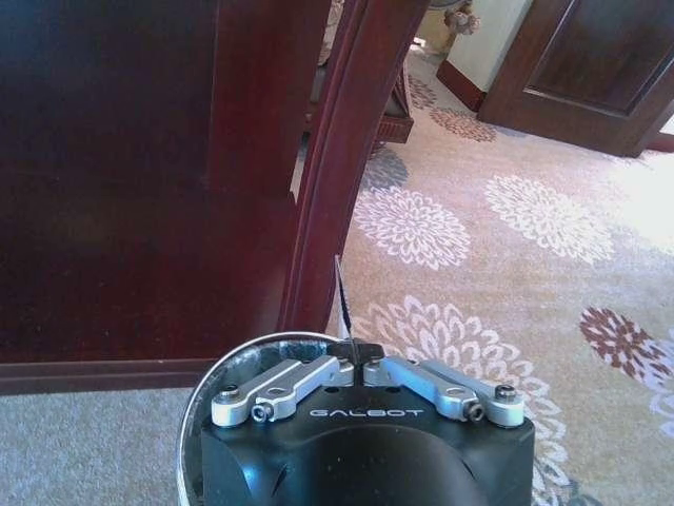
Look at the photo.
Q1. need distance the table leg at (337, 159) to the spot at (145, 396)
A1. 0.44 meters

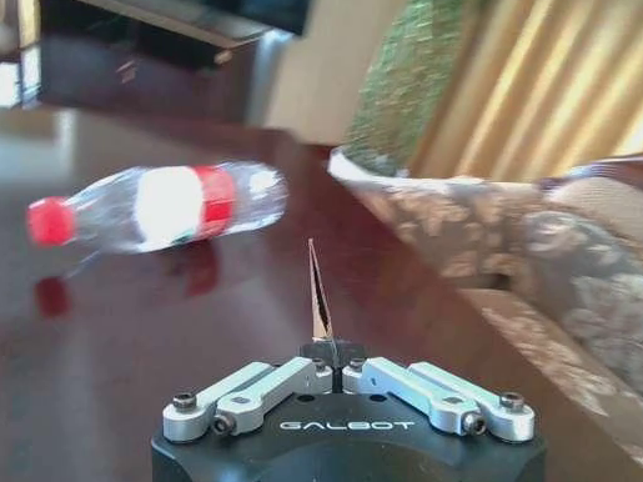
Q2. need distance the spot at (261, 1) to the spot at (628, 294)
A2. 1.85 meters

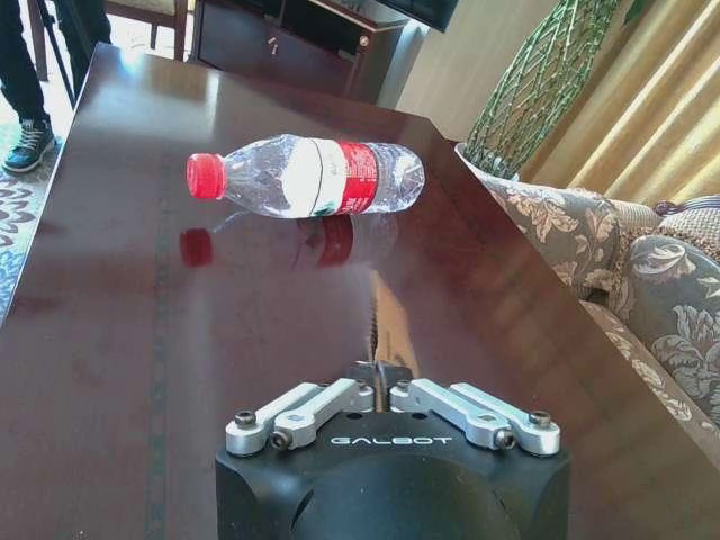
Q3. need distance the bottle at (306, 177) to the spot at (662, 218)
A3. 1.49 meters

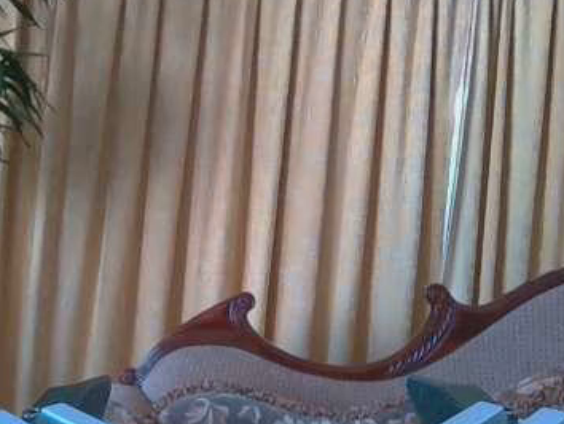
Q4. need distance the spot at (278, 104) to the spot at (104, 290)
A4. 0.98 meters

